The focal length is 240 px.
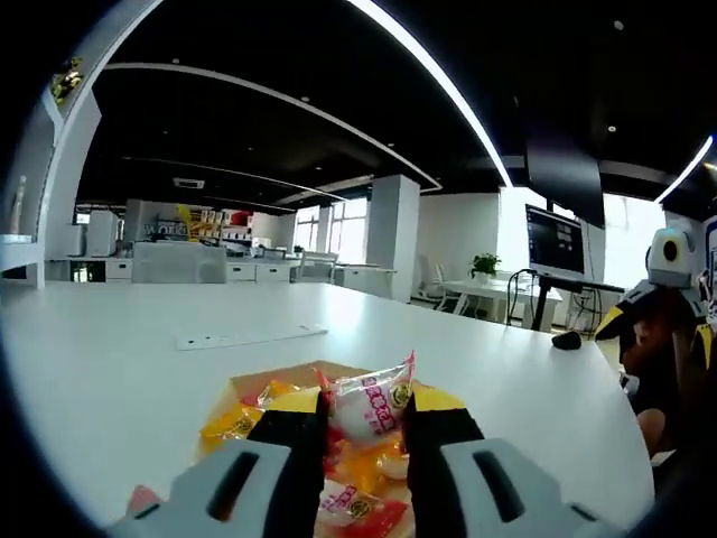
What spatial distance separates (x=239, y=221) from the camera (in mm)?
6028

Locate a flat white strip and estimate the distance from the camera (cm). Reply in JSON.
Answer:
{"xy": [251, 336], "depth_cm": 37.0}

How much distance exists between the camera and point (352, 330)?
1.627 ft

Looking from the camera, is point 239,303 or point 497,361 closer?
point 497,361

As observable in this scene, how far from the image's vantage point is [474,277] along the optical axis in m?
2.594

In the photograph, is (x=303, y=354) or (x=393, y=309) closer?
(x=303, y=354)

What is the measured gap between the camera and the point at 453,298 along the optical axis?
231.8cm

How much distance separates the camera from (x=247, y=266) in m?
2.104

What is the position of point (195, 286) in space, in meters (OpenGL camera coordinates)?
(-0.638, -0.050, -0.716)

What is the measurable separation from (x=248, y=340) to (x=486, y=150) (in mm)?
3452

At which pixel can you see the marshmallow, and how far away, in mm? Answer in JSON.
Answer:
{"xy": [372, 406], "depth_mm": 83}

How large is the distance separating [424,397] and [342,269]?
2.972m

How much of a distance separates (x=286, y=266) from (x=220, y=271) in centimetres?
158.2

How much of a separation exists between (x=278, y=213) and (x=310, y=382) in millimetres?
6424

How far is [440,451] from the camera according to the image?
0.050m

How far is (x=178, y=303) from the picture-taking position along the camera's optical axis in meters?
0.473

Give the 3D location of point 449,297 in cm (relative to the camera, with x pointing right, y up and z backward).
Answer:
(87.2, -25.7, -235.6)

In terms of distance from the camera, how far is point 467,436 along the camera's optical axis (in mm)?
55

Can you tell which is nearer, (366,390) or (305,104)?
(366,390)
